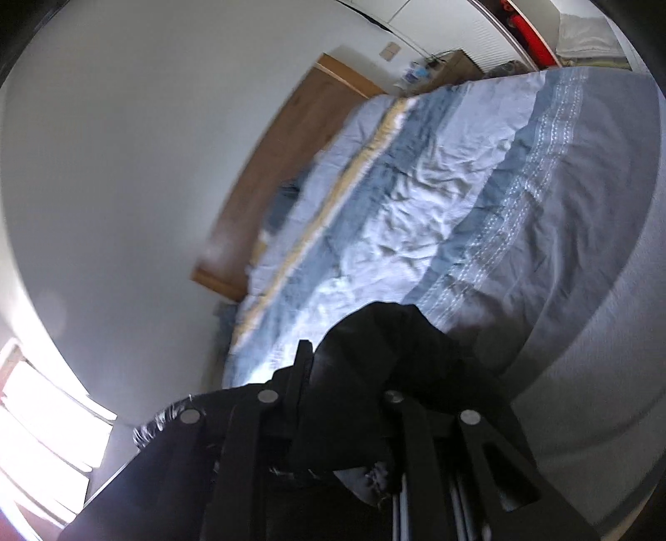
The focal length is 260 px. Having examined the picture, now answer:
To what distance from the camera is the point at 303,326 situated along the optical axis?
28.44 inches

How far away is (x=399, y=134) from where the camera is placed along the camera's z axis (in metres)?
0.779

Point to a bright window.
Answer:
[38,420]

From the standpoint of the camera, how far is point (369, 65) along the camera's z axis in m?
1.217

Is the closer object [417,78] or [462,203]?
[462,203]

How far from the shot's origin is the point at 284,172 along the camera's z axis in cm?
150.2

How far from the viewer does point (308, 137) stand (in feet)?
4.600

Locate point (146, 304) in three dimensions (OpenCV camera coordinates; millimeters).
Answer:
(-1545, 197, 1757)

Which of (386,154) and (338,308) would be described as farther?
(386,154)

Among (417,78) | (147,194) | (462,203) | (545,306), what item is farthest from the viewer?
(147,194)

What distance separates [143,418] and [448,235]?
71.01 inches

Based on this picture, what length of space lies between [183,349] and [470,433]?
2.114 m

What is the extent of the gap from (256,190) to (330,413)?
65.31 inches

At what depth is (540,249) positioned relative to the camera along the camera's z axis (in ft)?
0.691

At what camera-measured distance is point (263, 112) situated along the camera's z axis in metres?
1.322

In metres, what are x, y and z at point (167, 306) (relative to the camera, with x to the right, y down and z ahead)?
(-1.390, 0.225, 1.881)

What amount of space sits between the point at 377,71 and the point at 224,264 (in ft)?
5.698

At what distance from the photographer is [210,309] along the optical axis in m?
1.970
